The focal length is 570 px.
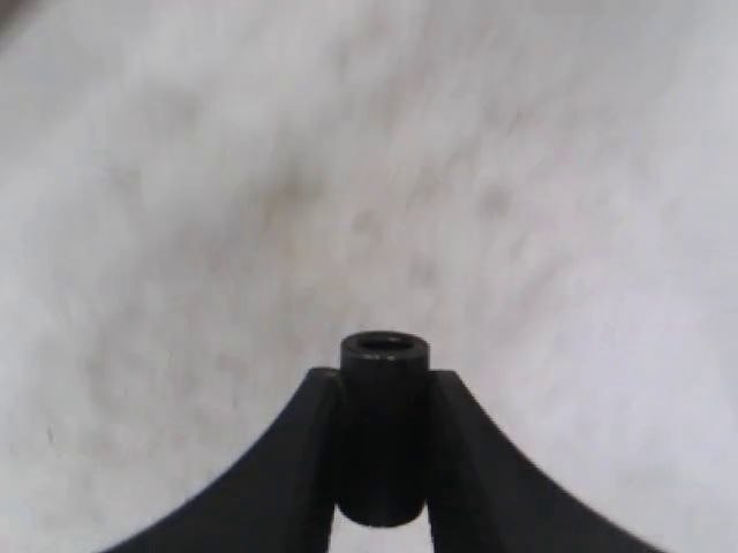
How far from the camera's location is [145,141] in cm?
20.1

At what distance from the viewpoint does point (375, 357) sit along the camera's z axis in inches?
3.99

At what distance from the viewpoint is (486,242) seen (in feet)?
0.745

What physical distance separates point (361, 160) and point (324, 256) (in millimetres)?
39

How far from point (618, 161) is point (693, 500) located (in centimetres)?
14.5

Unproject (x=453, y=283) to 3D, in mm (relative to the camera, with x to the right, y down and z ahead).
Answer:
(33, 13, 223)

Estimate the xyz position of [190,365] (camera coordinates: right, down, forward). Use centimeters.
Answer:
(-6.3, 4.0, 20.1)

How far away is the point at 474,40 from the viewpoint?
22.9 centimetres

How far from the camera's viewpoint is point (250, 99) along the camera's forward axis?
20.9 centimetres

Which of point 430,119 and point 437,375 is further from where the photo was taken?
point 430,119

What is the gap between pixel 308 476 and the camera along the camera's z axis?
7.7 cm

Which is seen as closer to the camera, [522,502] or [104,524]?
[522,502]

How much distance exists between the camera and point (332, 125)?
0.215 metres

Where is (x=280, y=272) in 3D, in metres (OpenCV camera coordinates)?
(-0.033, 0.008, 0.209)

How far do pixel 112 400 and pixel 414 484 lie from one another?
130 mm

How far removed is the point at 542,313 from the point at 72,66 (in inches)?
7.71

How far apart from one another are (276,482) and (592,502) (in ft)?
0.645

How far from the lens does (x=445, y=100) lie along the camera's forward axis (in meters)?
0.225

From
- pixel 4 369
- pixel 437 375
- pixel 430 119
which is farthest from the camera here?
pixel 430 119

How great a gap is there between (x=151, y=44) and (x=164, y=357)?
110 millimetres

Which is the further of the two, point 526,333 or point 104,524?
point 526,333

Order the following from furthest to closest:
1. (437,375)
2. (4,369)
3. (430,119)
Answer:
(430,119) > (4,369) > (437,375)

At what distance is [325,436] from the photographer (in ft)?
0.302
